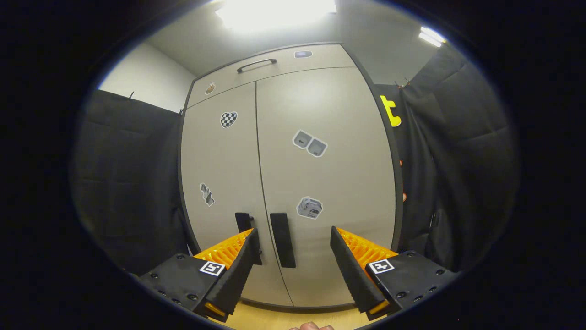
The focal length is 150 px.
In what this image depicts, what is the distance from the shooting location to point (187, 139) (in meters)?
0.337

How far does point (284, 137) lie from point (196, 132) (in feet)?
0.864

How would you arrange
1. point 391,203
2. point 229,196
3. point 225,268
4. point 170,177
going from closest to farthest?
point 225,268 → point 391,203 → point 229,196 → point 170,177

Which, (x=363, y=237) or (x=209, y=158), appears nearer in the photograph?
(x=363, y=237)

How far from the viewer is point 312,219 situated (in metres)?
0.256

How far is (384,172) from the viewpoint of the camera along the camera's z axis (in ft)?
0.758

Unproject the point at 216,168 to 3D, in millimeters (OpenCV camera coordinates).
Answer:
(-179, 1, 305)

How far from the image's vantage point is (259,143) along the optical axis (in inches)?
11.26

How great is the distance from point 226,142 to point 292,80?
222 mm

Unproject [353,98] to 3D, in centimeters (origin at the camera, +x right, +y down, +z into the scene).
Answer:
(12.0, -16.0, 25.0)

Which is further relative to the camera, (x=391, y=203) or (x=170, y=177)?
(x=170, y=177)

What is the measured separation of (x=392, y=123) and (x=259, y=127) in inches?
35.55

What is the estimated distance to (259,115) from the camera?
291mm

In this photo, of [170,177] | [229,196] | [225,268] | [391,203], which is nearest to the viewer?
[225,268]

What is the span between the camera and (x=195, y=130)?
13.04 inches

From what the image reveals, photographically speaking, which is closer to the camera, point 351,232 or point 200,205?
point 351,232

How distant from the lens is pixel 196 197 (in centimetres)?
31.5

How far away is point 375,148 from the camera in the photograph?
237 millimetres

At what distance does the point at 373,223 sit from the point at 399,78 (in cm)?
132.2

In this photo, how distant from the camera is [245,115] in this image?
0.980 ft

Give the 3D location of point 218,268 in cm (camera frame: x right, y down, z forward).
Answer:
(-4.6, 6.9, 6.0)

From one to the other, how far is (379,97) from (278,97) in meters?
0.219

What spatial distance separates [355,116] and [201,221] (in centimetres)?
45.6
